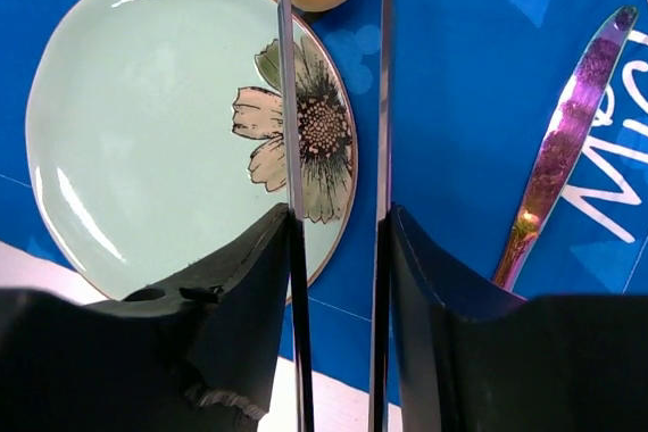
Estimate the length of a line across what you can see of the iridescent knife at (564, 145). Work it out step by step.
Real span ≈ 1.9 cm
Opposite edges: (544, 137), (580, 152)
Apparent span = √((580 - 544)² + (152 - 137)²) = 39 px
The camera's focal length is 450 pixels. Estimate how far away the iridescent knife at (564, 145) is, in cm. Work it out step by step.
Distance from the camera = focal length · real span / apparent span = 450 · 1.9 / 39 = 21.9 cm
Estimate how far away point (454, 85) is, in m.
0.23
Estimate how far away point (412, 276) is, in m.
0.09
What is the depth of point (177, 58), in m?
0.25
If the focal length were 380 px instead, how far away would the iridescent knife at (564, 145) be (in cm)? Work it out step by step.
Distance from the camera = focal length · real span / apparent span = 380 · 1.9 / 39 = 18.5 cm
